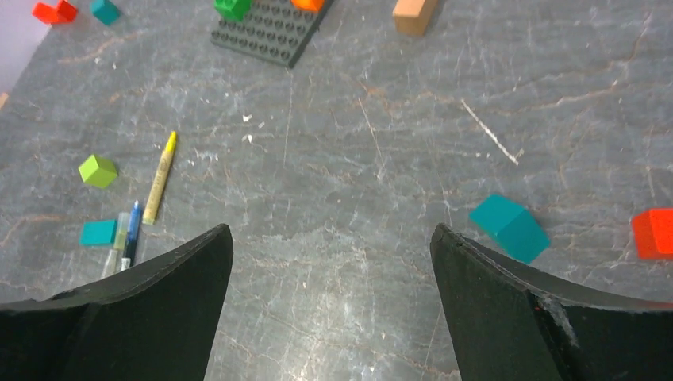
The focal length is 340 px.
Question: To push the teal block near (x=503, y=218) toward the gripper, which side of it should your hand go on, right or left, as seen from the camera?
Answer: right

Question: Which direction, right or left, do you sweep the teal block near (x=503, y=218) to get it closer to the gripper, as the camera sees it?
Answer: left

